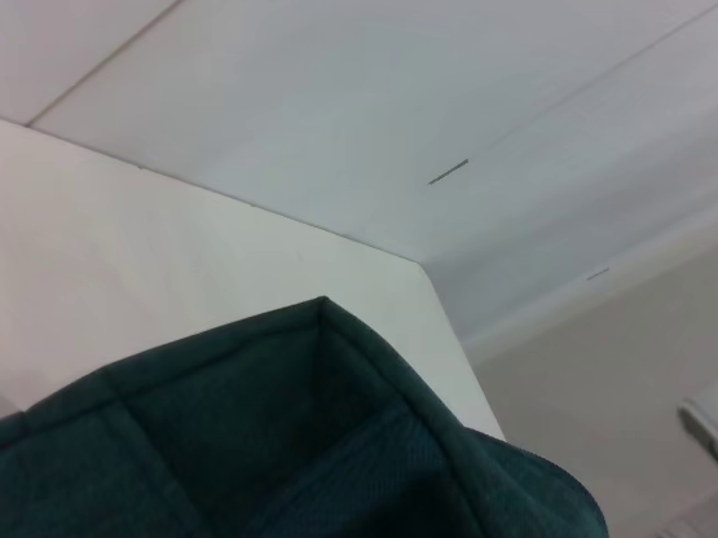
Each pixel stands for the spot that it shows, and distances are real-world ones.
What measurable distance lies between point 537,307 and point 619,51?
789mm

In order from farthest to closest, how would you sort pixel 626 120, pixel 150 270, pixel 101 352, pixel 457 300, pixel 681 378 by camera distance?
1. pixel 681 378
2. pixel 457 300
3. pixel 626 120
4. pixel 150 270
5. pixel 101 352

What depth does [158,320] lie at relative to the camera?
18.66 inches

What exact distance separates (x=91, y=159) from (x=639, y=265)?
1.083 m

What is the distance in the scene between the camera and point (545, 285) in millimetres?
1254

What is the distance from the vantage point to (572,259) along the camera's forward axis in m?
1.170

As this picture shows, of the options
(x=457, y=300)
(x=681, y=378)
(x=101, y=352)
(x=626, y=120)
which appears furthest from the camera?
(x=681, y=378)

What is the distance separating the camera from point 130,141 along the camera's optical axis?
505 millimetres

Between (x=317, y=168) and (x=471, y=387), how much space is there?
1.270 ft

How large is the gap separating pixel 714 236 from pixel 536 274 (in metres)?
0.398

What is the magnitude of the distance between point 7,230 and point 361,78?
24.8cm

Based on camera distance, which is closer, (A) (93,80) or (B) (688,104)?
(A) (93,80)

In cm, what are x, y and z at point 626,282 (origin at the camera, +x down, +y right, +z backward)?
(2.5, 48.5, -143.7)

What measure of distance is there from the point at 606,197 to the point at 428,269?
0.752 ft

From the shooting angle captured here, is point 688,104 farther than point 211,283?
Yes

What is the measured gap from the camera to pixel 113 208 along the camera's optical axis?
48.9 centimetres

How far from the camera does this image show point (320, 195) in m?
0.681

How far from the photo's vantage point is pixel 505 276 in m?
1.127

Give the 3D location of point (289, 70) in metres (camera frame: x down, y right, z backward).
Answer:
(-0.125, -0.044, -0.497)

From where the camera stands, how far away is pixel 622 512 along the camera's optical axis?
57.81 inches

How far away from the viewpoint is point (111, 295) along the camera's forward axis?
448 mm

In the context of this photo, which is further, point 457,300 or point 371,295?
point 457,300

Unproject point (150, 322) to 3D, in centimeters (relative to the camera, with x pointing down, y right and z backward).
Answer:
(3.2, -12.3, -46.7)
